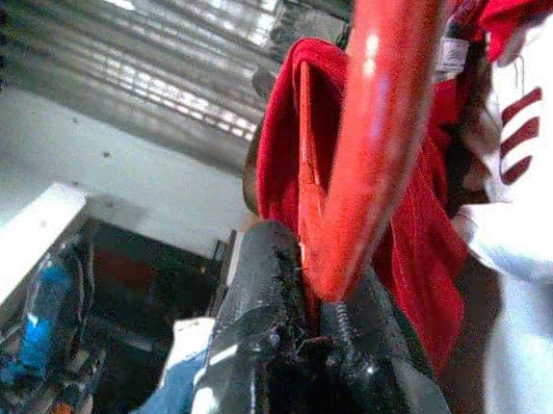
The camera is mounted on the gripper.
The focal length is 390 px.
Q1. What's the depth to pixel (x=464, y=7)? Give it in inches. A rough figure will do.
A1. 10 in

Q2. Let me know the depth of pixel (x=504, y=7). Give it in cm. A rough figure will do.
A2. 21 cm

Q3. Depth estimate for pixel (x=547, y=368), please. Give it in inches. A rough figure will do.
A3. 7 in

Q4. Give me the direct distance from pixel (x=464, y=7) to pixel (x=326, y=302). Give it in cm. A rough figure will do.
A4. 26 cm

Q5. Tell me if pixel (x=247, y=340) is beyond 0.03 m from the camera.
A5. yes

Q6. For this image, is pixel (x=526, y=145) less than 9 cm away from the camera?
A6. no

